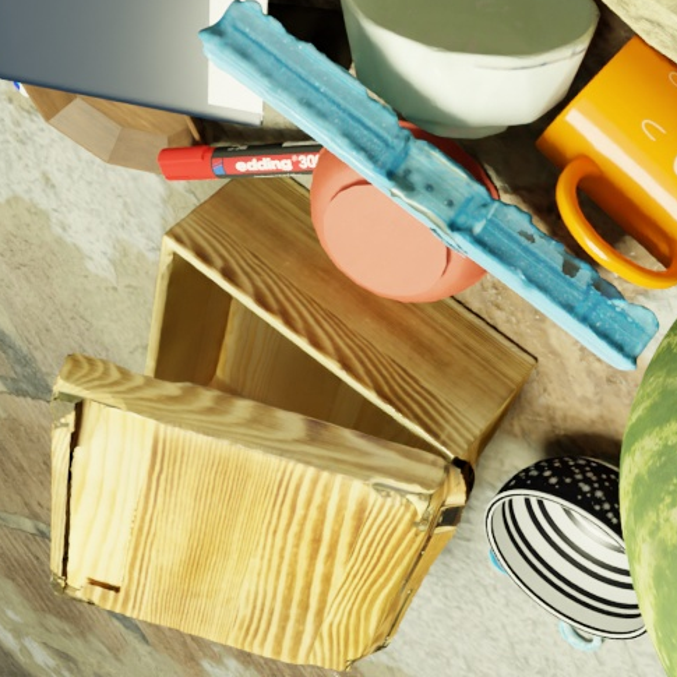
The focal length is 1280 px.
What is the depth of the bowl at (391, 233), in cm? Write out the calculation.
Edge pixels: (309, 195), (498, 195)
Physical size ≈ 10.9 cm
Apparent size = 498 - 309 = 189 px
Depth = focal length · physical size / apparent size = 1280 · 10.9 / 189 = 73.8 cm
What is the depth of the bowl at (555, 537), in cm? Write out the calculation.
Edge pixels: (580, 456), (580, 640)
Physical size ≈ 11.4 cm
Apparent size = 640 - 456 = 184 px
Depth = focal length · physical size / apparent size = 1280 · 11.4 / 184 = 79.3 cm
